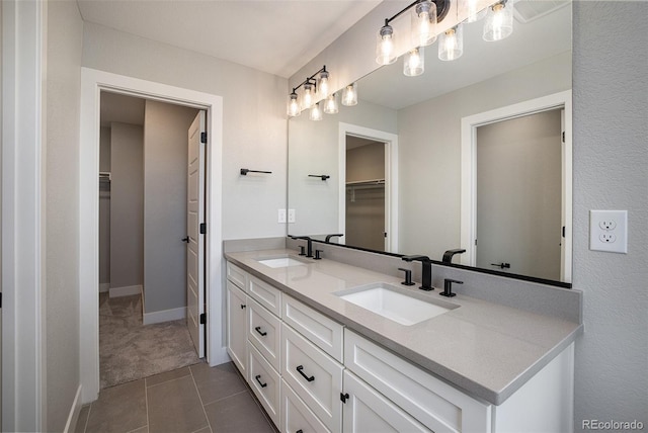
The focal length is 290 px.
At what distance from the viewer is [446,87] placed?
1.38 meters

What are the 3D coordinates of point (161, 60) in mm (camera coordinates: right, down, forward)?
(-1166, -1123, 2051)

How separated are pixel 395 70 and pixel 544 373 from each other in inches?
59.5

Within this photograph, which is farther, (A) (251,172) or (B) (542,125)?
(A) (251,172)

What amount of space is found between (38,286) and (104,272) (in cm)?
381

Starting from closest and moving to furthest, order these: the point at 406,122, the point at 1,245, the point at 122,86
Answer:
the point at 1,245 < the point at 406,122 < the point at 122,86

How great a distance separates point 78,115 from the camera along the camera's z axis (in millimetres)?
1746

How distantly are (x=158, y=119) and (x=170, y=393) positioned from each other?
8.62ft

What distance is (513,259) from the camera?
113cm

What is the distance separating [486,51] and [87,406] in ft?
9.67

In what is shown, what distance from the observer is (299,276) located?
154cm

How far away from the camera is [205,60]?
221 centimetres

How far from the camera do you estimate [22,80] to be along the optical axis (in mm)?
1019

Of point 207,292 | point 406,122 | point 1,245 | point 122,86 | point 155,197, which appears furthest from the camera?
point 155,197

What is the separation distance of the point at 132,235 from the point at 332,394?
412 centimetres

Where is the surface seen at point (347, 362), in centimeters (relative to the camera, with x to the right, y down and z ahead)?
(8, 51, 100)

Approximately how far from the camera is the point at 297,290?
127 centimetres

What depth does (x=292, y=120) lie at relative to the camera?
2539mm

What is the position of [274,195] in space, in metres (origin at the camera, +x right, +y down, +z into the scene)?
(-0.43, -0.18, 2.53)

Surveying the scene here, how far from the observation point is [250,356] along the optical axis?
181 cm

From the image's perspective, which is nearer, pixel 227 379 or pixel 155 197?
pixel 227 379

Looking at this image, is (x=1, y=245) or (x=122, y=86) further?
(x=122, y=86)

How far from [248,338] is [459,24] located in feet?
6.72
